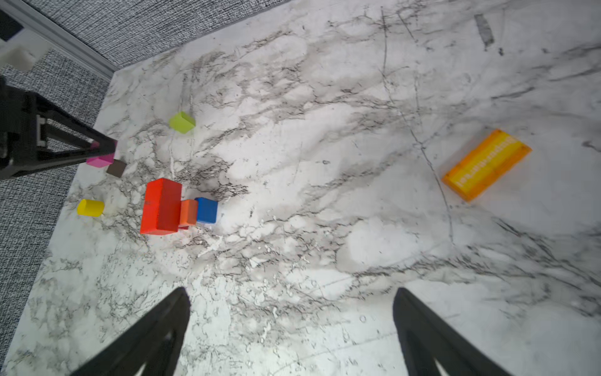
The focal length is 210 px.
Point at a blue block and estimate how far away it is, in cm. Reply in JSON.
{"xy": [206, 210], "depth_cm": 28.8}
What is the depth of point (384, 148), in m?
0.229
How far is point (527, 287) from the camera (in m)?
0.157
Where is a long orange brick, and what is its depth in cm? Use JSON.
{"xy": [486, 165], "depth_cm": 17.6}
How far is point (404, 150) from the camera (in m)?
0.219
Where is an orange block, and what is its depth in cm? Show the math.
Pixel: (188, 212)
Opposite edges: (187, 226), (188, 200)
Size in the image = √((188 - 187)² + (226 - 200)²) = 26 px
True size ≈ 3.2 cm
Depth = focal length · true size / size in the image = 210 · 3.2 / 26 = 25.8 cm
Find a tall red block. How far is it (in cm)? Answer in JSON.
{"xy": [163, 207], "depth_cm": 25.0}
